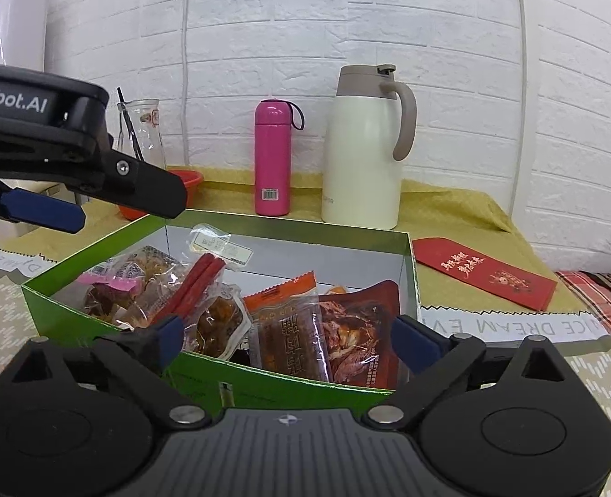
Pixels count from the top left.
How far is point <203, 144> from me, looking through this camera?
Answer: 634 mm
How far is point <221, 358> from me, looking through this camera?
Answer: 174 mm
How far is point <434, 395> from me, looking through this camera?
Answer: 63 mm
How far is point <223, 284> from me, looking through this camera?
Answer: 241 mm
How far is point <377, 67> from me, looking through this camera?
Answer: 443 mm
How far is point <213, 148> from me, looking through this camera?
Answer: 634 mm
